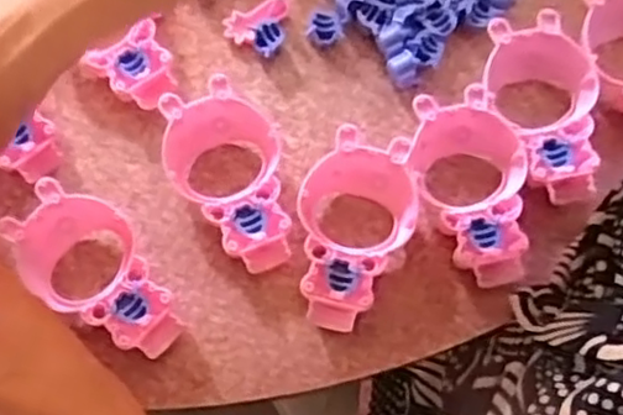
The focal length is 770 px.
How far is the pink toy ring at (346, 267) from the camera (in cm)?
40.8
